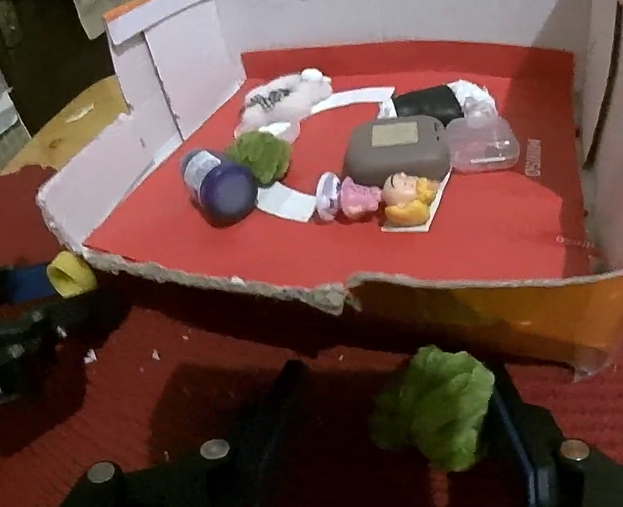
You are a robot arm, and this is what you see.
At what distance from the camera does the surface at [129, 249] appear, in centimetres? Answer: 19.9 centimetres.
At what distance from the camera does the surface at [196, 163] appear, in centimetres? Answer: 18.9 centimetres.
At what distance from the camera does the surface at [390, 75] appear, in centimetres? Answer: 26.3 centimetres.
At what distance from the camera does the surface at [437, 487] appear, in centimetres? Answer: 9.7 centimetres.
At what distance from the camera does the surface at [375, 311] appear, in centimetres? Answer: 9.7 centimetres.
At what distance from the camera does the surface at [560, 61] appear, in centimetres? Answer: 19.6 centimetres.
